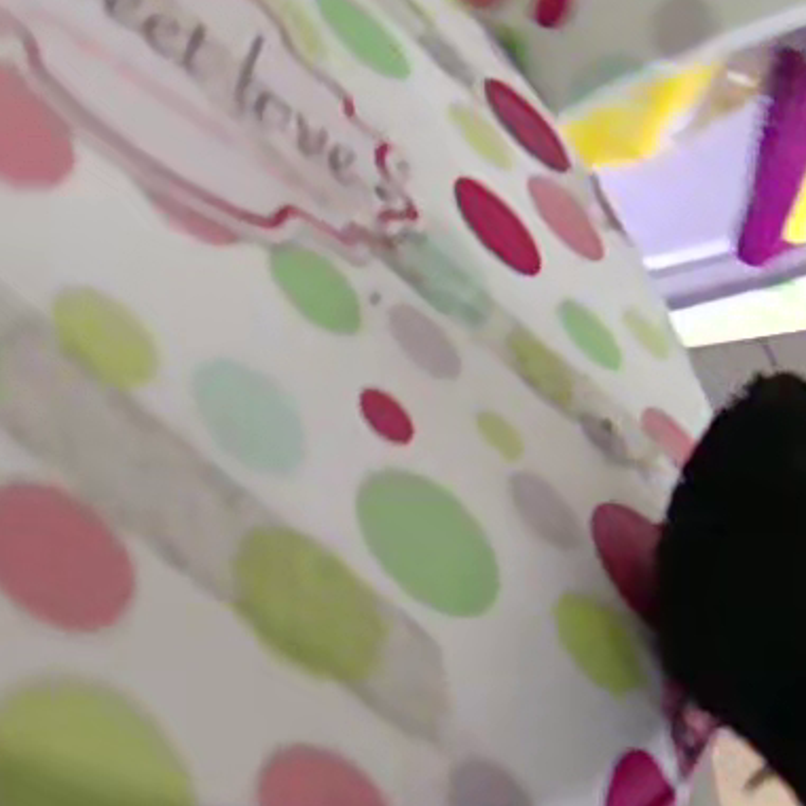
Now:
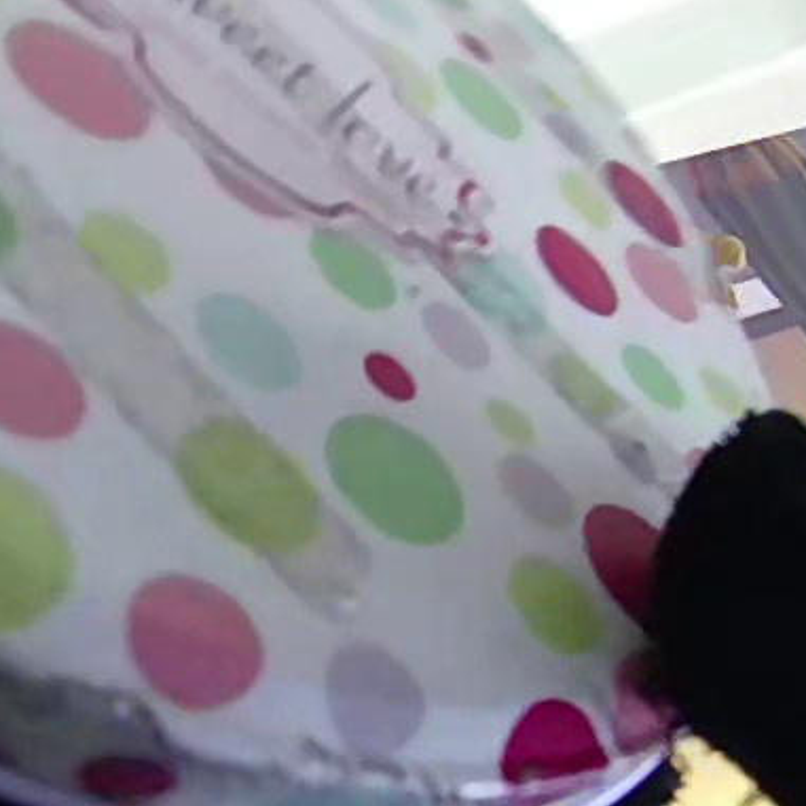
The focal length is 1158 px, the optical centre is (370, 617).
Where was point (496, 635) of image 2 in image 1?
moved
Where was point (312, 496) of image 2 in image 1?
moved
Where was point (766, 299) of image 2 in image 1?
out of view
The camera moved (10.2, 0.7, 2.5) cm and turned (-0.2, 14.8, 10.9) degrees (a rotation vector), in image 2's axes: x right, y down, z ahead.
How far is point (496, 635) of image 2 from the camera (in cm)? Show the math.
In image 1: it moved, so can't triangulate
Depth by eye ≈ 9.7 cm
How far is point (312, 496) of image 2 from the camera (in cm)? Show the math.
In image 1: it moved, so can't triangulate
Depth by eye ≈ 9.2 cm
